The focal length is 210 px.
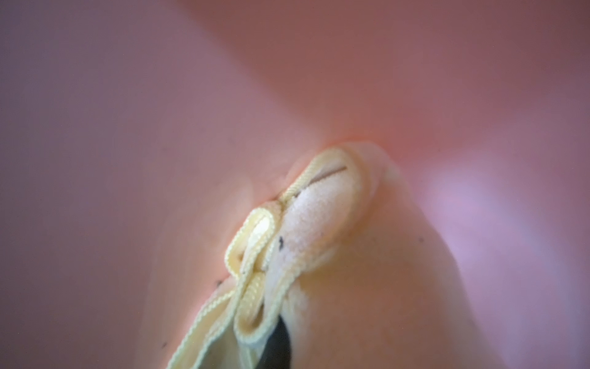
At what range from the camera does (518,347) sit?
15.5cm

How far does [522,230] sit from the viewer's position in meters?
0.15

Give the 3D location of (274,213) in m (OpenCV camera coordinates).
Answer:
(-0.010, 0.013, 0.097)

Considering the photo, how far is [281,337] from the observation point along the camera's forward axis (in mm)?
68

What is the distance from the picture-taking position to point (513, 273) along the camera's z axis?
0.491 feet

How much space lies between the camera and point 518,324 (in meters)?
0.15

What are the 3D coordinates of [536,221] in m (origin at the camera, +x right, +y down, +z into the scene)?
(0.173, 0.026, 0.148)

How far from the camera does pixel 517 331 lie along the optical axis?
0.15 m

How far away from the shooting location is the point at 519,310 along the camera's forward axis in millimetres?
153

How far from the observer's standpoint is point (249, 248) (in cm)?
9.9

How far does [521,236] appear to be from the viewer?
0.485ft
